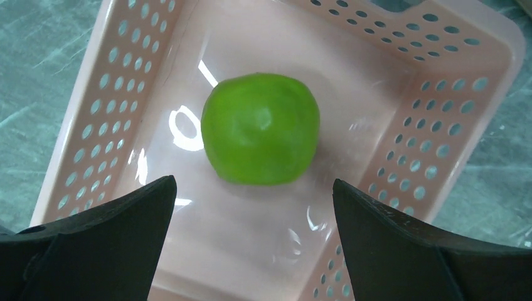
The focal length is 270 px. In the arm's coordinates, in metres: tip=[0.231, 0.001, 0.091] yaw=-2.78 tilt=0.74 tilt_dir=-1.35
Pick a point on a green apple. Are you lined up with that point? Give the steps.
Green apple: pixel (261, 111)
Going straight down, the gripper lands at: (253, 180)
Error right in the picture ≈ 0.003 m
Error up in the picture ≈ 0.039 m
Picture right, in the arm's axes = (cos(yaw), sin(yaw)) = (cos(-2.78), sin(-2.78)) = (-0.935, -0.354)
Picture up, in the arm's axes = (-sin(yaw), cos(yaw)) = (0.354, -0.935)
Move = error right · picture right + error up · picture up = 0.003 · (-0.935, -0.354) + 0.039 · (0.354, -0.935) = (0.011, -0.038) m
Target = tip + move = (0.231, 0.001) + (0.011, -0.038) = (0.242, -0.037) m
Length of the move = √(0.011² + (-0.038)²) = 0.040 m
Lined up (within 0.02 m)? 0.040 ≥ 0.02, so no
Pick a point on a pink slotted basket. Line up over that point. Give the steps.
Pink slotted basket: pixel (407, 72)
Going straight down, the gripper lands at: (253, 180)
Error right in the picture ≈ 0.132 m
Error up in the picture ≈ 0.072 m
Picture right, in the arm's axes = (cos(yaw), sin(yaw)) = (cos(-2.78), sin(-2.78)) = (-0.935, -0.354)
Picture up, in the arm's axes = (-sin(yaw), cos(yaw)) = (0.354, -0.935)
Move = error right · picture right + error up · picture up = 0.132 · (-0.935, -0.354) + 0.072 · (0.354, -0.935) = (-0.098, -0.114) m
Target = tip + move = (0.231, 0.001) + (-0.098, -0.114) = (0.133, -0.113) m
Length of the move = √((-0.098)² + (-0.114)²) = 0.150 m
Lined up before moving (within 0.02 m)? 0.150 ≥ 0.02, so no
